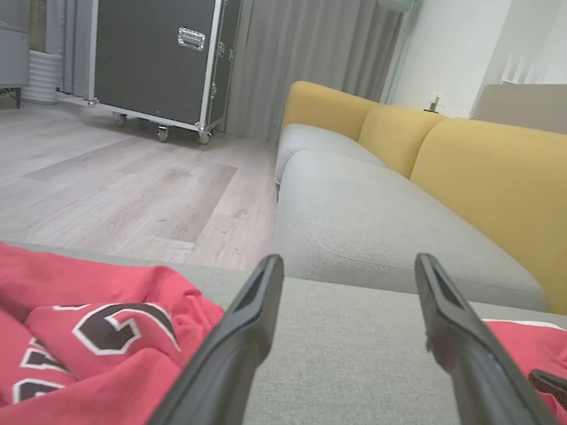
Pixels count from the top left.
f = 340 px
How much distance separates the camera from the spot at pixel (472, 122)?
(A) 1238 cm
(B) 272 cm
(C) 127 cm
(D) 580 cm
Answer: (C)
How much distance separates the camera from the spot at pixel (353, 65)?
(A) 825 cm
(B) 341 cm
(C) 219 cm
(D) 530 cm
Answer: (B)
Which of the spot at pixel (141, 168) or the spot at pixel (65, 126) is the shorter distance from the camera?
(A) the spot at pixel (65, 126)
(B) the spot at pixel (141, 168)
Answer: (B)
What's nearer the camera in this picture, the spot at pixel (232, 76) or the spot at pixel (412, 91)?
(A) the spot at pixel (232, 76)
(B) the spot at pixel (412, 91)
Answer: (B)
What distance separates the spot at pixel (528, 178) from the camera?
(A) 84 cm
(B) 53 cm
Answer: (A)
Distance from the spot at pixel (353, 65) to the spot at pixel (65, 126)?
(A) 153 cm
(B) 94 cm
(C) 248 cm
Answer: (C)
